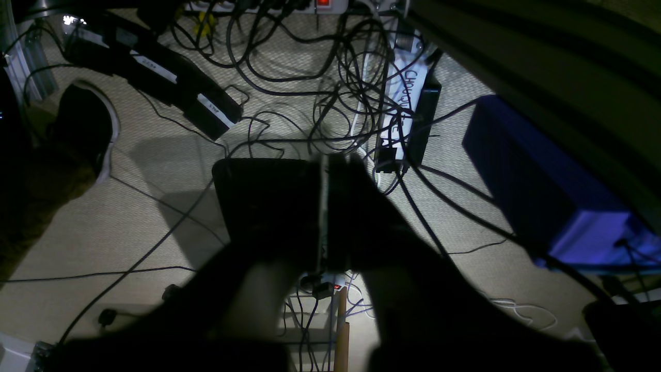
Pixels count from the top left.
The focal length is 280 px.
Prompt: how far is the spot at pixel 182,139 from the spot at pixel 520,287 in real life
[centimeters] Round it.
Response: 132

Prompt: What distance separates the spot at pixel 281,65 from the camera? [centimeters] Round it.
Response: 63

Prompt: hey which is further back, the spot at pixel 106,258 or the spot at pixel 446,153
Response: spot at pixel 106,258

